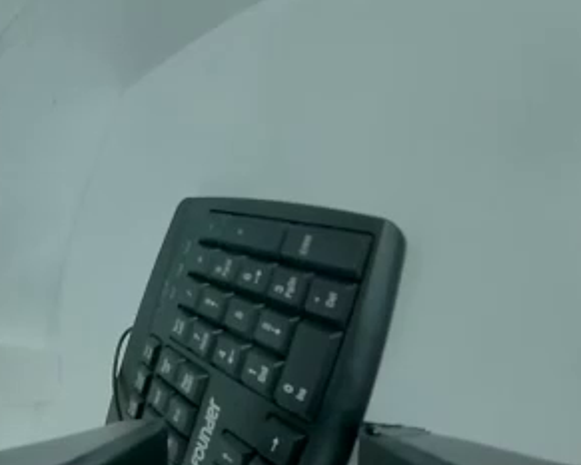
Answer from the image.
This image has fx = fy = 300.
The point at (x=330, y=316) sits 12 centimeters from the camera.
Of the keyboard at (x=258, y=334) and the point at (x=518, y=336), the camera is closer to the point at (x=518, y=336).
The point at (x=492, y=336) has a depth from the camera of 10 centimeters.
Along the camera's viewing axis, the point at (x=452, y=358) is 11 centimeters out.
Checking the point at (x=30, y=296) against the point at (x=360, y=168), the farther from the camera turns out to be the point at (x=30, y=296).
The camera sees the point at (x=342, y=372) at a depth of 11 centimeters.
